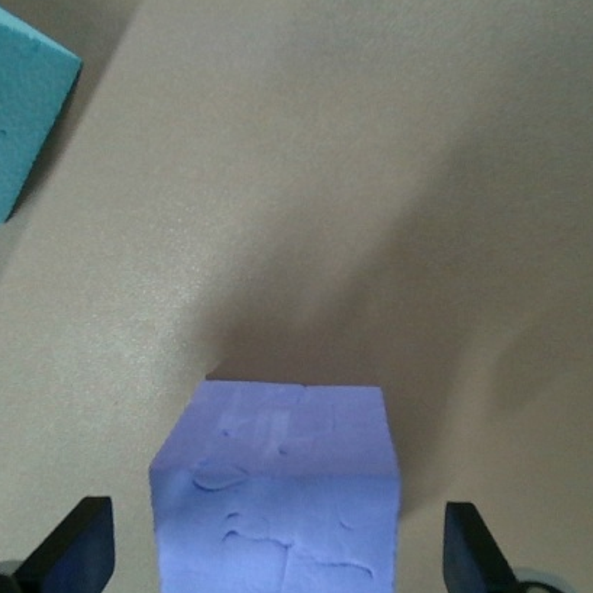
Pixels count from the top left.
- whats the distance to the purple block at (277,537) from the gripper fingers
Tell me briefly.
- roughly 0.023 metres
